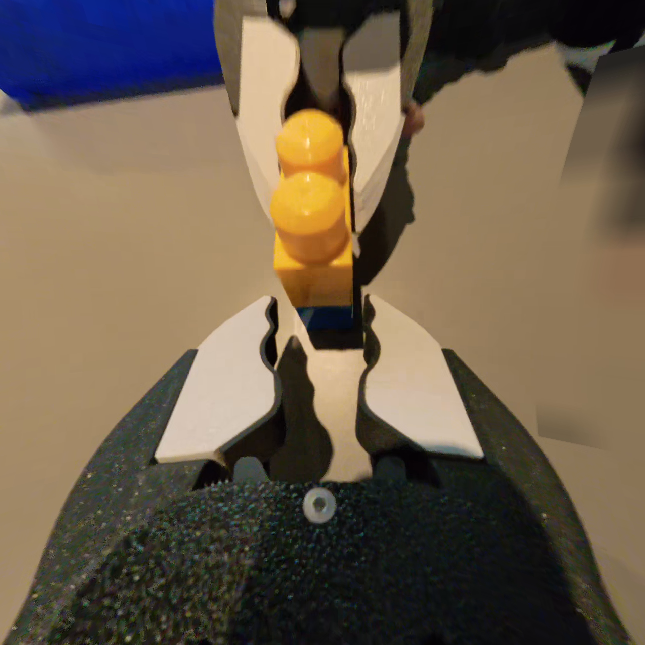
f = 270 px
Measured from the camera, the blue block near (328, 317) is 6.0in away.
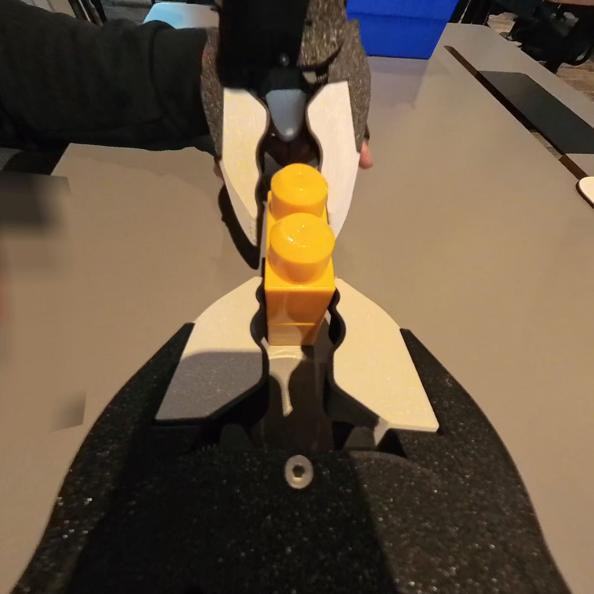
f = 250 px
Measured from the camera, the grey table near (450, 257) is 8.9in away.
